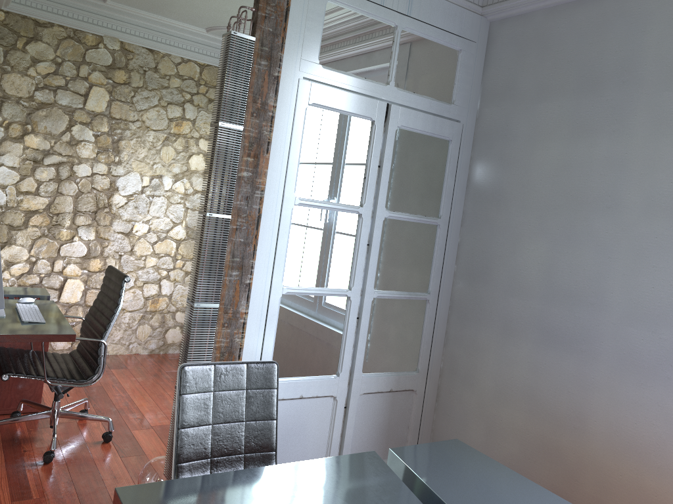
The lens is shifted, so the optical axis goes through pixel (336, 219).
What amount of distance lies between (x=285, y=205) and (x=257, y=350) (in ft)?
2.28

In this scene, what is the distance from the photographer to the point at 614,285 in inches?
102

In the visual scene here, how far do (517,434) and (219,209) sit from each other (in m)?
1.85

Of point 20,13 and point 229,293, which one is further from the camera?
point 20,13

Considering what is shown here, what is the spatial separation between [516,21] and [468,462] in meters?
2.29

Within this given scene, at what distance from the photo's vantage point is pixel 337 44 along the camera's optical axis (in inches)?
181

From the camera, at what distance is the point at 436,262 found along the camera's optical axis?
3.30 metres

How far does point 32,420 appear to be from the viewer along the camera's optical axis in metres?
3.66

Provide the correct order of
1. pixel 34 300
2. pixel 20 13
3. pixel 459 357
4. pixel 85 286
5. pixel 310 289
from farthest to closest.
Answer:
1. pixel 85 286
2. pixel 20 13
3. pixel 34 300
4. pixel 459 357
5. pixel 310 289

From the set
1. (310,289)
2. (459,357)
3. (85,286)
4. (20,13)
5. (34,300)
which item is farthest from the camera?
(85,286)

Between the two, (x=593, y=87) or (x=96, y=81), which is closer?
(x=593, y=87)

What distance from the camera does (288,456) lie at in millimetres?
2896

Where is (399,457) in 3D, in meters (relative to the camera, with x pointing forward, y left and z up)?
(2.27, -0.25, -0.93)

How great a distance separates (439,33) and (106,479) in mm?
2975

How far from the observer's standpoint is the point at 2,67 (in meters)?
4.60

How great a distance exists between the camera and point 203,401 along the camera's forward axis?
2.24 m

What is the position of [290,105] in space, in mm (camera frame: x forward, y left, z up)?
(2710, 216, 533)

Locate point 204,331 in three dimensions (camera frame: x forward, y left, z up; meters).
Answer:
(2.58, 0.58, -0.50)

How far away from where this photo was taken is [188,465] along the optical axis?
2.17 m

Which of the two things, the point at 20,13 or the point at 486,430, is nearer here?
the point at 486,430

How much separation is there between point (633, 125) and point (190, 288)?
2.10 meters

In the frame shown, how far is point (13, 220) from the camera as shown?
4.74m

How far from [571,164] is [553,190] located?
154 millimetres
